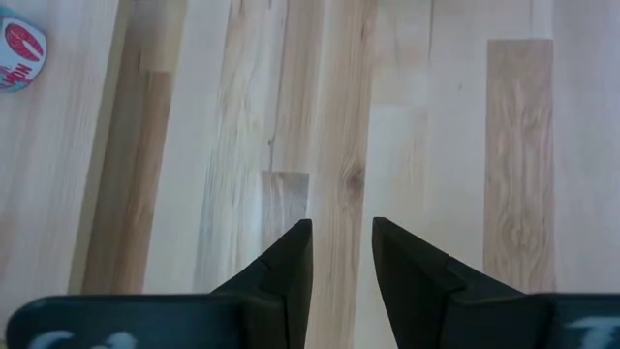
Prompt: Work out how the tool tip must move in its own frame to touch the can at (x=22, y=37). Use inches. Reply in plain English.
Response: 9.1 inches left, 2.9 inches up and 6.3 inches forward to reach the can at (x=22, y=37).

